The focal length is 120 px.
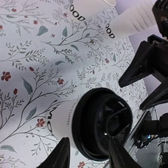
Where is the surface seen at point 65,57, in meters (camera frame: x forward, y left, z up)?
(0.252, 0.041, 0.058)

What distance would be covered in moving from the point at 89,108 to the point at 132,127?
345mm

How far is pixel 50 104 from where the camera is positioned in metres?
0.208

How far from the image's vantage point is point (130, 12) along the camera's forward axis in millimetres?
283

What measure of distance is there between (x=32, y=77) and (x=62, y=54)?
86 mm

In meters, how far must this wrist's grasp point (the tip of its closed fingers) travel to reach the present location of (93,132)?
0.010

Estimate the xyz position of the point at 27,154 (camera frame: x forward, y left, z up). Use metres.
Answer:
(0.158, 0.093, -0.116)

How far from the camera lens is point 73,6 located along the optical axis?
25.6 cm

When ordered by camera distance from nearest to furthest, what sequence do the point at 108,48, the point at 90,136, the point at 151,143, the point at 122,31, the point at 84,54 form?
1. the point at 90,136
2. the point at 84,54
3. the point at 122,31
4. the point at 108,48
5. the point at 151,143

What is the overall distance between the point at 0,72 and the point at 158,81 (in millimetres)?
620

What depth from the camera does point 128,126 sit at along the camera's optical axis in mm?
137

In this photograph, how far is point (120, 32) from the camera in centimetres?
33.8

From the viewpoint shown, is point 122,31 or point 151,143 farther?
point 151,143

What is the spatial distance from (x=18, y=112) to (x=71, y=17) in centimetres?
25.8

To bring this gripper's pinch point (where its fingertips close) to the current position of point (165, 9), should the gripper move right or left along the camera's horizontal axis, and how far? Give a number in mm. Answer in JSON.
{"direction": "right", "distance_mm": 75}

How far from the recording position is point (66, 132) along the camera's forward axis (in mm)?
121

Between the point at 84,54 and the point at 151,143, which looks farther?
the point at 151,143

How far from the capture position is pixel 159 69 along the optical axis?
173 millimetres

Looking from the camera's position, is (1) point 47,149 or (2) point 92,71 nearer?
(1) point 47,149

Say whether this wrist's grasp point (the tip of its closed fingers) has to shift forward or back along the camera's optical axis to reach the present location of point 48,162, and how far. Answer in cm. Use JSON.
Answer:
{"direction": "back", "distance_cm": 3.6}

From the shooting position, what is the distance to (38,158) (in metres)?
0.167

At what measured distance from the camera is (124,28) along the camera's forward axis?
0.319 m

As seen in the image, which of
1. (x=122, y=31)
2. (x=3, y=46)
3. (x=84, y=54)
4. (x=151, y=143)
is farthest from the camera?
(x=151, y=143)

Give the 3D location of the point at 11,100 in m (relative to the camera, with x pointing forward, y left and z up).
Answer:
(0.163, 0.114, -0.026)

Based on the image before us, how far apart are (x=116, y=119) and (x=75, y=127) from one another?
0.170ft

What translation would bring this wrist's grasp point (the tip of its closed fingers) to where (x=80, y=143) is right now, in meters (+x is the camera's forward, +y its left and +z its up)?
(0.009, 0.008, -0.005)

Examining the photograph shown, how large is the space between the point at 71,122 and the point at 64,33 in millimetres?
222
